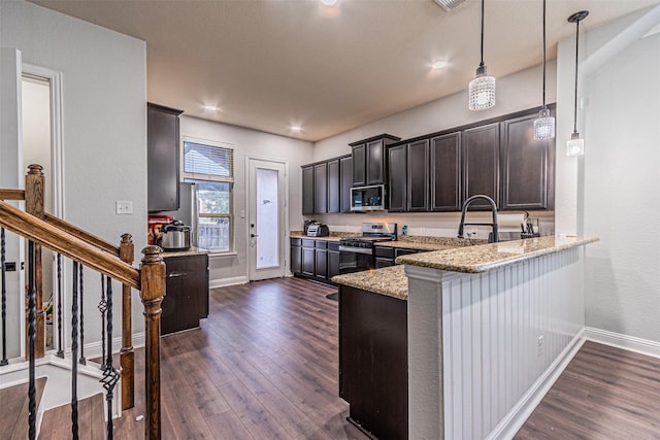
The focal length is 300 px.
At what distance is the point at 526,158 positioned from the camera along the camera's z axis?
309 cm

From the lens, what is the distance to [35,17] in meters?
2.41

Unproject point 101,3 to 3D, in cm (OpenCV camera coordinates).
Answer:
(-182, -172, 238)

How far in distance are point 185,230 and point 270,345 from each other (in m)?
1.68

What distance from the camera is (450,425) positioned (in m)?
1.25

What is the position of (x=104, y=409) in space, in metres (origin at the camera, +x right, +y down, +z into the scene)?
(-1.32, 1.11, 1.75)

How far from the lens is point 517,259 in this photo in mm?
1364

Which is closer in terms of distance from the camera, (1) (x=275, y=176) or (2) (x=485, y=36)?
(2) (x=485, y=36)

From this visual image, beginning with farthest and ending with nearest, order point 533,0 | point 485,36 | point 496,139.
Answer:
point 496,139, point 485,36, point 533,0

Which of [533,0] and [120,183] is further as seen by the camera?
[120,183]

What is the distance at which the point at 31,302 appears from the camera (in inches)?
38.3

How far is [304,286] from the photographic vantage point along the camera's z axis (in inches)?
205

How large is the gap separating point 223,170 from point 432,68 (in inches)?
146

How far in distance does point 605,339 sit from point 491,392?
2.20 metres

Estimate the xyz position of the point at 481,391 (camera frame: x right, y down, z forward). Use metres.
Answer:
(0.73, 0.82, 1.44)

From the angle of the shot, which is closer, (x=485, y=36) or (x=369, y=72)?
(x=485, y=36)

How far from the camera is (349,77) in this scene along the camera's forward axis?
11.8 ft

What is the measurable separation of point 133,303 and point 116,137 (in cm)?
159

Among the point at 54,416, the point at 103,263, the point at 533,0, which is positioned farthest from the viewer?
the point at 533,0

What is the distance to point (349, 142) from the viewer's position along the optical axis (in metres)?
5.82

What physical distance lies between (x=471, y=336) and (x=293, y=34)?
2808mm

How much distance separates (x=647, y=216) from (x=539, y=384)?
1.87 m

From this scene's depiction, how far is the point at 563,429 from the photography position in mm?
1727
